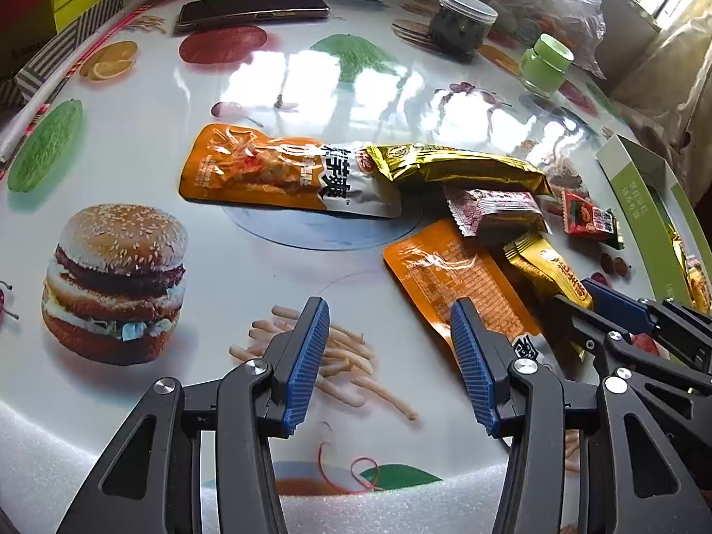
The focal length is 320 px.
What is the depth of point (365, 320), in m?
0.138
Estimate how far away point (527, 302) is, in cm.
16.2
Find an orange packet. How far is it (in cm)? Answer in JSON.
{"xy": [439, 266], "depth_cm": 15.6}
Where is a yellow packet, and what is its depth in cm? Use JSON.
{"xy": [413, 163], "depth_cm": 17.0}
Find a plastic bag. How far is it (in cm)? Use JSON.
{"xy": [559, 3], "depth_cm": 36.5}
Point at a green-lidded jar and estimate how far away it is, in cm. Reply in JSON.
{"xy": [545, 63], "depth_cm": 29.6}
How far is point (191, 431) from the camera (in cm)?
6.1
